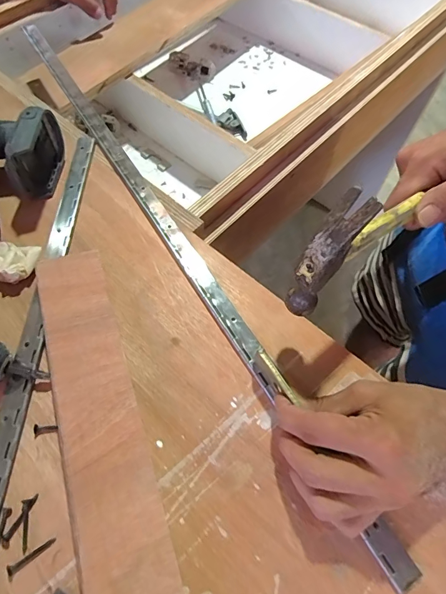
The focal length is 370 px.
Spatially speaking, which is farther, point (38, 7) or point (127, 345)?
point (38, 7)

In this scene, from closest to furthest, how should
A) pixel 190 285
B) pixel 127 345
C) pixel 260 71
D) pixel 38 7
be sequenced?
pixel 127 345 → pixel 190 285 → pixel 38 7 → pixel 260 71

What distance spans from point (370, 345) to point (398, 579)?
63.0cm

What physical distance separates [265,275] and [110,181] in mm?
938

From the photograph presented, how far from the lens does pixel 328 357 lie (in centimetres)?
34.9

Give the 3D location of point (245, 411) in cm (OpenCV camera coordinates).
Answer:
(1.8, 9.7, 32.3)

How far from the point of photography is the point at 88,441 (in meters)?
0.28

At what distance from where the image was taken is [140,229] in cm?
40.5

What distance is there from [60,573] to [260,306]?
0.859ft

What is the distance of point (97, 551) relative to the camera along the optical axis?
0.25 metres

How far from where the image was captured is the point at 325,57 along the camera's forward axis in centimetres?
91.1

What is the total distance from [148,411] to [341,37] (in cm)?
98.7

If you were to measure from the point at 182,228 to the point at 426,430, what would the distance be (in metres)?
0.28

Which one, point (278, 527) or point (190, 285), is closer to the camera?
point (278, 527)

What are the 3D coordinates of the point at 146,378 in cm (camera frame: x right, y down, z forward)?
(-6.8, 7.1, 33.0)

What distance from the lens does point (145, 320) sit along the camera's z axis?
0.36 metres

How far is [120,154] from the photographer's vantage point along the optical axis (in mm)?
450

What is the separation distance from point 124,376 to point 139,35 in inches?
26.66

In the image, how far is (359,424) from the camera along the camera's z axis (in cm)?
25.4

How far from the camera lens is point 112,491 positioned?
269 millimetres

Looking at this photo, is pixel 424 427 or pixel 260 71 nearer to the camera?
pixel 424 427

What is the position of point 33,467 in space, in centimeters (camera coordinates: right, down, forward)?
(-14.9, 13.4, 29.2)

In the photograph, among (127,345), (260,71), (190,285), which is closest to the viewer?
(127,345)
